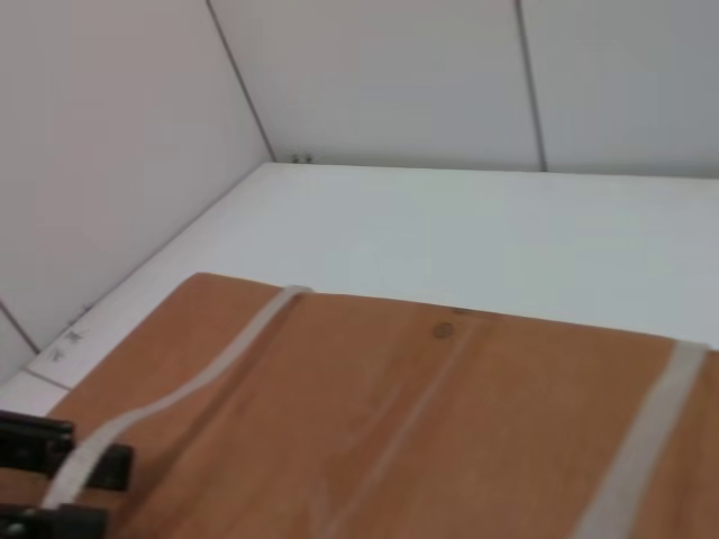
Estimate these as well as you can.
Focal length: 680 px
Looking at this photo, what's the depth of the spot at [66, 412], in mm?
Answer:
651
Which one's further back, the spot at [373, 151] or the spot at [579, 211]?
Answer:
spot at [373, 151]
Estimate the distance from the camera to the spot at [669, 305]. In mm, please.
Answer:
531
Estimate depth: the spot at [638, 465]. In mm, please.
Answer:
429
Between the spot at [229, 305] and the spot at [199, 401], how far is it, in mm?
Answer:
135
